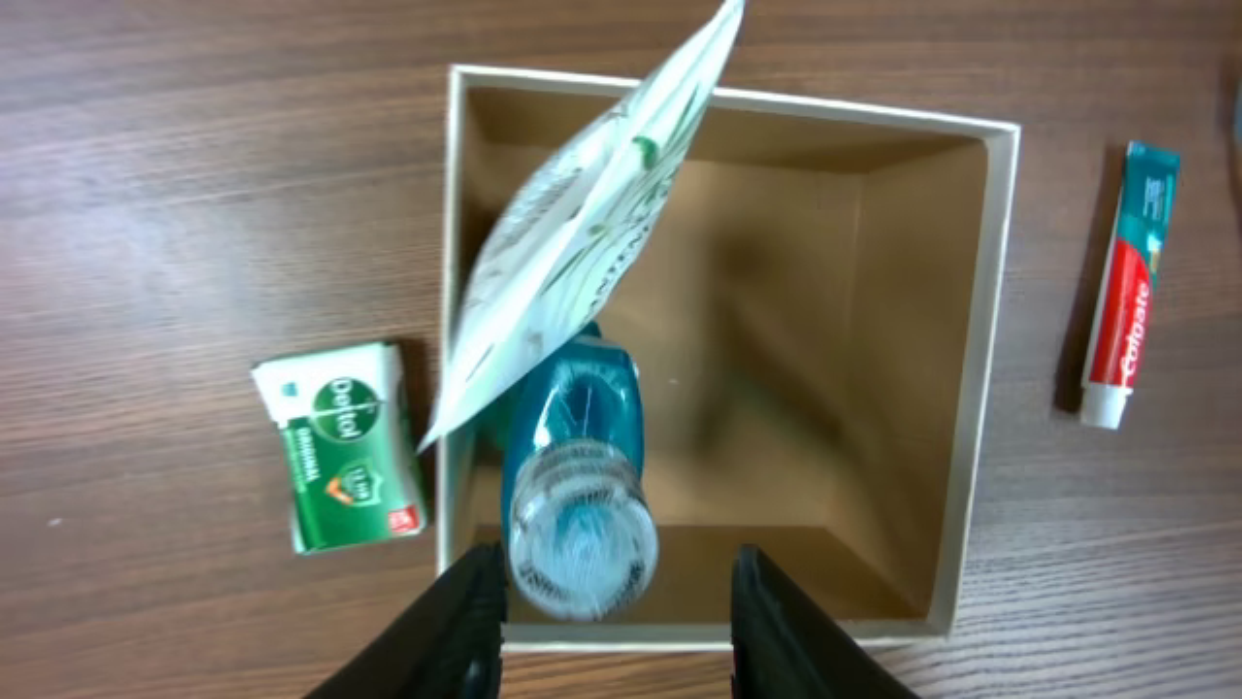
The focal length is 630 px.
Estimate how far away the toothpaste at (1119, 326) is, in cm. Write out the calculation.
Real size ≈ 14.2 cm
Endpoints: (1100, 427), (1155, 149)
Apparent size = √((1155 - 1100)² + (427 - 149)²) = 283 px
Depth = focal length × real size / apparent size = 630 × 14.2 / 283 = 31.6 cm
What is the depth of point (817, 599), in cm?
25.5
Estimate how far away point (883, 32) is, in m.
0.298
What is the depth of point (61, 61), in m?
0.264
